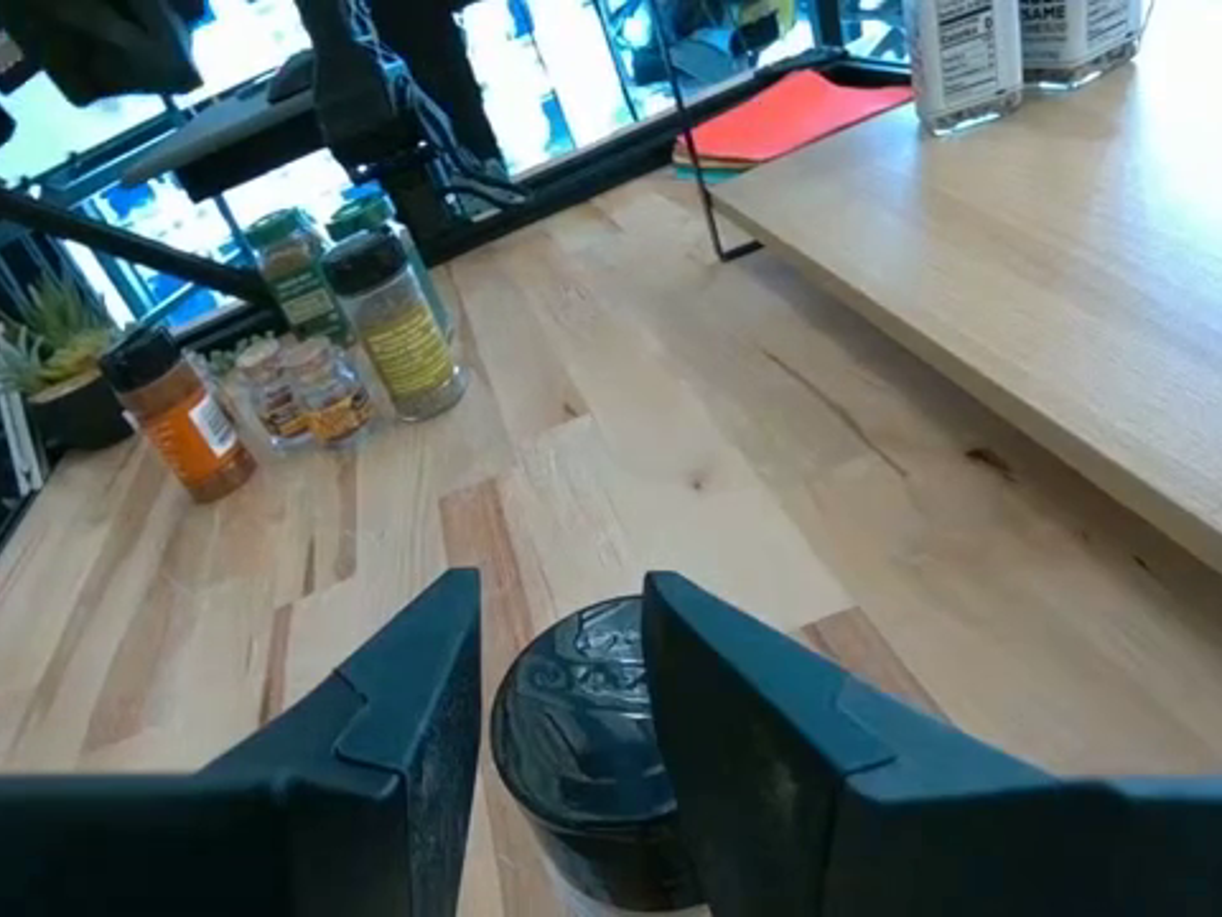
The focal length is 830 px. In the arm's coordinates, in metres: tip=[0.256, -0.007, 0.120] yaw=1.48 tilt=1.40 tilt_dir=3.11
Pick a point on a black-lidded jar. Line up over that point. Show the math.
Black-lidded jar: at (586, 739)
Where the gripper would land: (614, 711)
Offset right in the picture ~ -0.005 m
Offset up in the picture ~ -0.003 m
Picture right, in the arm's axes = (cos(yaw), sin(yaw)) = (cos(1.48), sin(1.48)) = (0.091, 0.996)
Picture up, in the arm's axes = (-sin(yaw), cos(yaw)) = (-0.996, 0.091)
Move = offset right * picture right + offset up * picture up = -0.005 * (0.091, 0.996) + (-0.003) * (-0.996, 0.091) = (0.003, -0.005) m
New position = tip + move = (0.256, -0.007) + (0.003, -0.005) = (0.259, -0.012) m
Distance to move = sqrt(0.003**2 + (-0.005)**2) = 0.006 m
Lined up before the move (within 0.02 m)? 0.006 < 0.02, so yes
